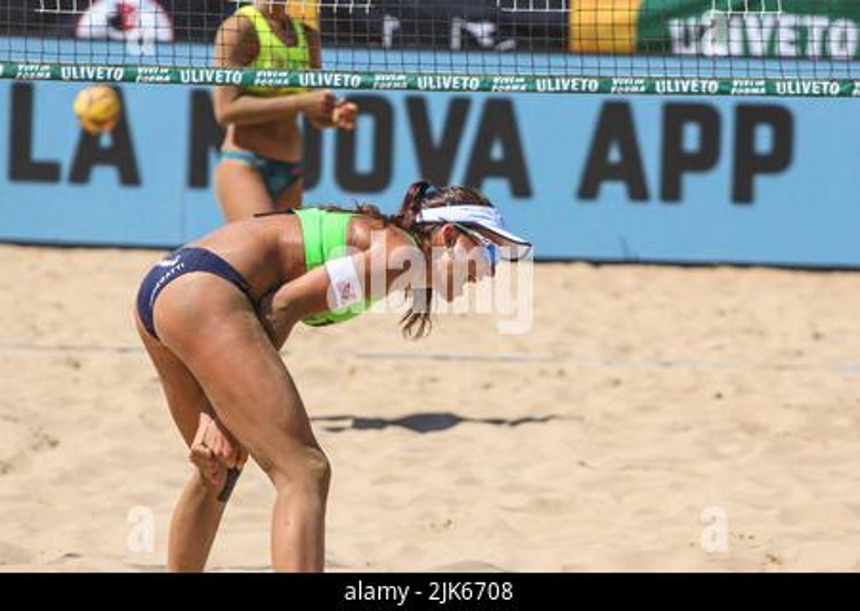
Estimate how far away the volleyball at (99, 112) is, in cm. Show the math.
Edges: (97, 84), (97, 134)
Physical span ≈ 26.2 cm
Span in pixels = 134 − 84 = 50 px
Focal length ≈ 3350 px
Distance = focal length × physical span ÷ span in pixels = 3350 × 26.2 ÷ 50 = 1755.4 cm
